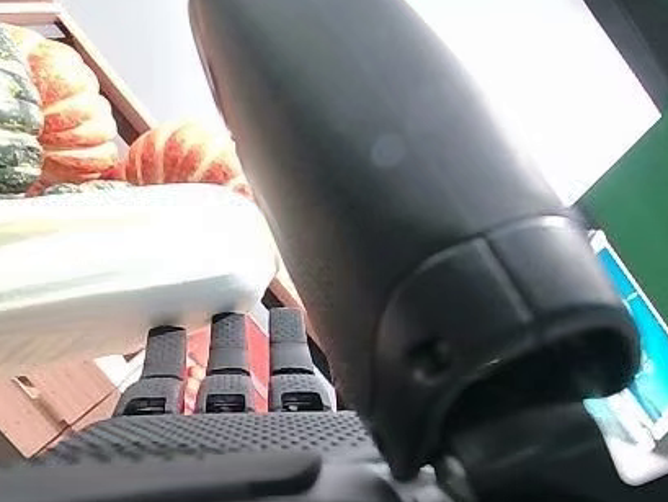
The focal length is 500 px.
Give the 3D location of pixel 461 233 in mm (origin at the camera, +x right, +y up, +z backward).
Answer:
(13, 2, -55)

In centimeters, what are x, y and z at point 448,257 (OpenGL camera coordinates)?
(1.2, -0.1, -5.5)

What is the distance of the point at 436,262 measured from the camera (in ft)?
0.181

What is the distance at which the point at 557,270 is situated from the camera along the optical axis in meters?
0.054

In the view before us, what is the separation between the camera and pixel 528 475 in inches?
2.19

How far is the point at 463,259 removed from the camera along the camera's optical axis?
5.4 cm

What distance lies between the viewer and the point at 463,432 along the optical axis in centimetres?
5.7

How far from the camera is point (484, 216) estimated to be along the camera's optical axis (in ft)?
0.182

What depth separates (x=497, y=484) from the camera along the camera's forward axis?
0.056m

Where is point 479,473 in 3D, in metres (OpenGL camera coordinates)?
(0.016, -0.025, -0.056)

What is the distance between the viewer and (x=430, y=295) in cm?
5.5

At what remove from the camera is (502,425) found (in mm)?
57
